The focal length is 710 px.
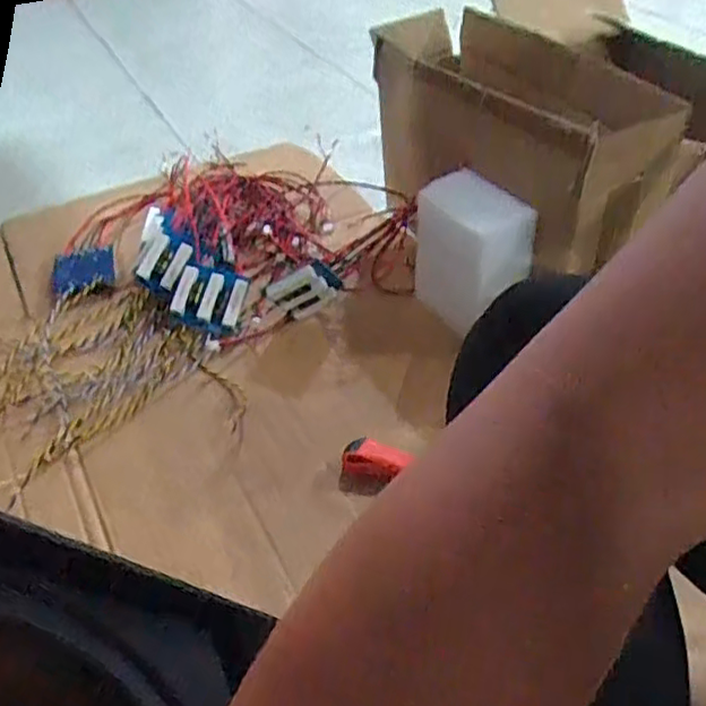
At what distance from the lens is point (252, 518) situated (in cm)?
64.9

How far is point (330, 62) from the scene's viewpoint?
1.253 m

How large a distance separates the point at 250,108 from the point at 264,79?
56mm

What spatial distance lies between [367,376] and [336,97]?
66.5 centimetres

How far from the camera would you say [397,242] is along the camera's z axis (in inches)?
35.50

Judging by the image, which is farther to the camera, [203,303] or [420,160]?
[420,160]

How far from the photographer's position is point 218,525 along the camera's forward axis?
0.642m

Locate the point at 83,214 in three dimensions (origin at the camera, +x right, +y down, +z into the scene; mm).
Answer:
(-412, -212, 1079)

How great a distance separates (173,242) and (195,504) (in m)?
0.351

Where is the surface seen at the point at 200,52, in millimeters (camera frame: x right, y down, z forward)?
(-285, -563, 1324)

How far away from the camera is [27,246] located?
0.986 meters

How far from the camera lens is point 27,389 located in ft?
2.542

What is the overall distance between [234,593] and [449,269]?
0.415m

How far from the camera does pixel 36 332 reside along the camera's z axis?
0.839 m

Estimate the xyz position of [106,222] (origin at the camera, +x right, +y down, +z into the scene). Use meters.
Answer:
(-0.348, -0.185, 0.999)

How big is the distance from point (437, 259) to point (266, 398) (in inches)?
9.68

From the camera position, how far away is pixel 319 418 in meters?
0.729

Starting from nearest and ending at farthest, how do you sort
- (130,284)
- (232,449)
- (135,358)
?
(232,449)
(135,358)
(130,284)

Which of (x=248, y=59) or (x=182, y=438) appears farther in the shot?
(x=248, y=59)

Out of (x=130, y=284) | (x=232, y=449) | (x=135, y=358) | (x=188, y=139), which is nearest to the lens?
(x=232, y=449)

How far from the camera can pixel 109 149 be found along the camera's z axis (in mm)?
1313

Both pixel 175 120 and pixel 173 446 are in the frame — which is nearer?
pixel 173 446

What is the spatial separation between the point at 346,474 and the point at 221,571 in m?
0.148
